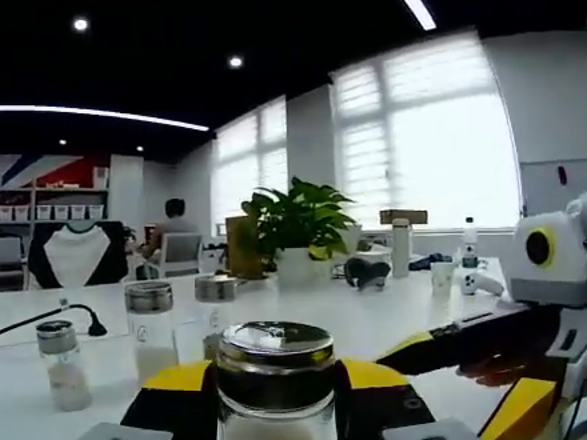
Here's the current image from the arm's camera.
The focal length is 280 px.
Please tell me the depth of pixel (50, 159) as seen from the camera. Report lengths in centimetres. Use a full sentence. Pixel (50, 159) appears at a camera distance of 347.3 cm.
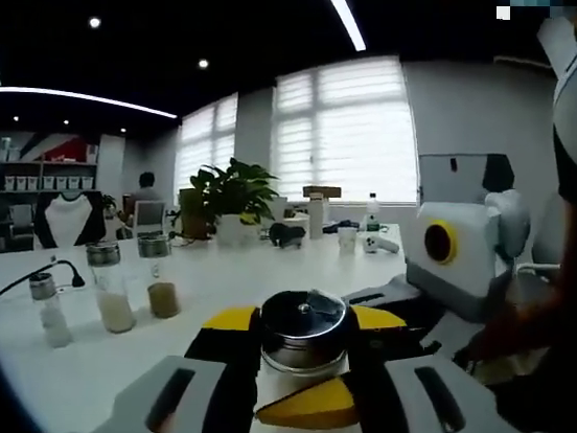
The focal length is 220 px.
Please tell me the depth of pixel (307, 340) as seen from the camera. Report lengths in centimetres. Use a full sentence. Pixel (307, 340) appears at a camera distance of 8.3 cm.
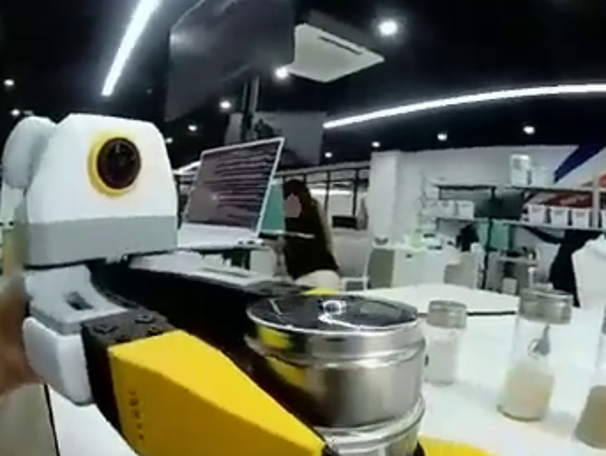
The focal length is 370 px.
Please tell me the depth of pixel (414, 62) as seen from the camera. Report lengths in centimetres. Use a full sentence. Pixel (414, 62) appears at a camera distance of 374.8 cm.
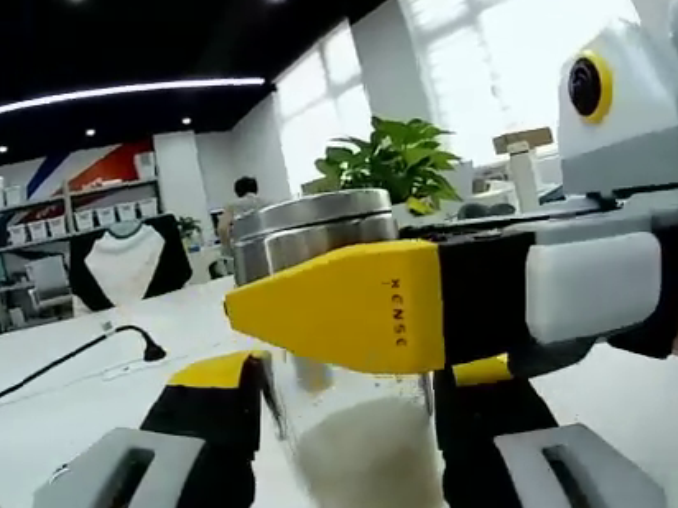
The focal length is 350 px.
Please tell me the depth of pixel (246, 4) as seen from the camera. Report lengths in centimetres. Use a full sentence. Pixel (246, 4) appears at a camera distance of 256.6 cm.
